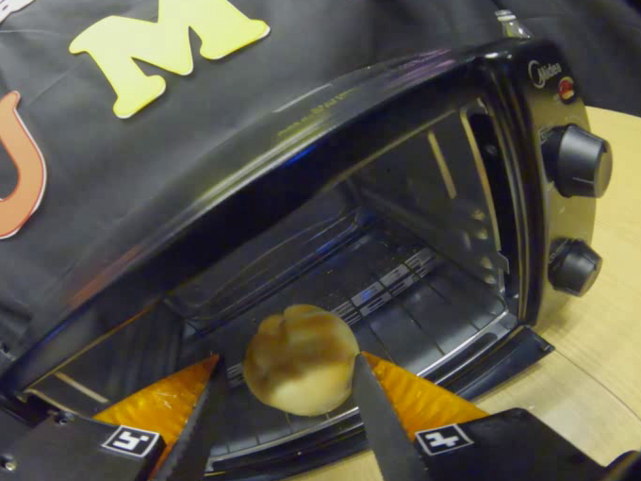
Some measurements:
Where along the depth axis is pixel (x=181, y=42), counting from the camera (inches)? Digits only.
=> 16.1
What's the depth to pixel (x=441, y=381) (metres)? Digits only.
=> 0.165
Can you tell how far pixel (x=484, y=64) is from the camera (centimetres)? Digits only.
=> 7.8
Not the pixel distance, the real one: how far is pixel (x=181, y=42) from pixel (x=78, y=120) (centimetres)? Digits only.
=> 26.1
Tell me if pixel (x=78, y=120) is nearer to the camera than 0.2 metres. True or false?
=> false
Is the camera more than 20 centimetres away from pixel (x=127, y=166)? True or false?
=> true
